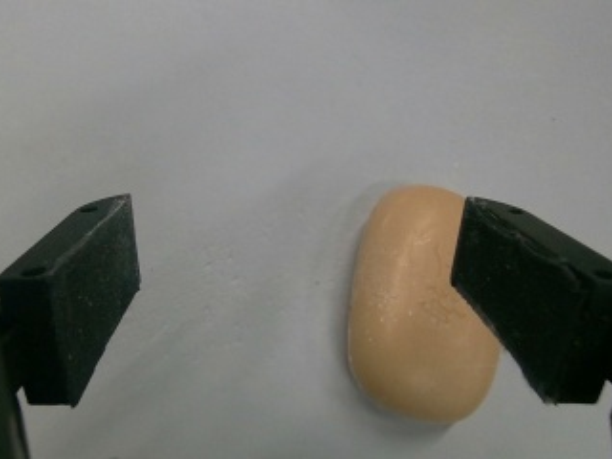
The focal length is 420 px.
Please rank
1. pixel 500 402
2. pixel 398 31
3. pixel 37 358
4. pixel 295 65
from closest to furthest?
pixel 37 358
pixel 500 402
pixel 295 65
pixel 398 31

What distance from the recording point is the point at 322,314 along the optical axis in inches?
6.62

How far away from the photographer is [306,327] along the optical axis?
0.165 metres

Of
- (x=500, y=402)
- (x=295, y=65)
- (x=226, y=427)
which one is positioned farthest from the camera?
(x=295, y=65)

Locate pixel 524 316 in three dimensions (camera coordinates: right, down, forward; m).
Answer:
(0.041, 0.017, 0.083)

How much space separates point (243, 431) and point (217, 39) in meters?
0.182

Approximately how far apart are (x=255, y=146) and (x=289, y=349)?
91mm

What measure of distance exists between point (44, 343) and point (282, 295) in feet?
0.351

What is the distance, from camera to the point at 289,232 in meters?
0.178

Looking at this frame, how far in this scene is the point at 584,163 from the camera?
229 mm

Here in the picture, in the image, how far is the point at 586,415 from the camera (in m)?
0.178

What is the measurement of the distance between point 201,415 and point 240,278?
5.3 centimetres

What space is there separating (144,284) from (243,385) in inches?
2.14

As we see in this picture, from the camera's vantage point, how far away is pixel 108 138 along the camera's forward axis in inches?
6.88

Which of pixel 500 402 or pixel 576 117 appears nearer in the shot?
pixel 500 402

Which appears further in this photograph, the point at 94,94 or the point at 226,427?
the point at 94,94

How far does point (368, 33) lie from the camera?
23.0 centimetres

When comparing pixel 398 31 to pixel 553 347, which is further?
pixel 398 31

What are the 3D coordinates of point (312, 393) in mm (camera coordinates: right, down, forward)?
(2, 61, 156)

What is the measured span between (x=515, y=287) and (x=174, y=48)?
0.186m

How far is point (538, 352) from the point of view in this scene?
80 millimetres

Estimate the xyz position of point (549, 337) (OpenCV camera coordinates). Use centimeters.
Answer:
(4.3, 1.9, 7.7)

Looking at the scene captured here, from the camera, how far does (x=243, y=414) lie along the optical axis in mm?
148
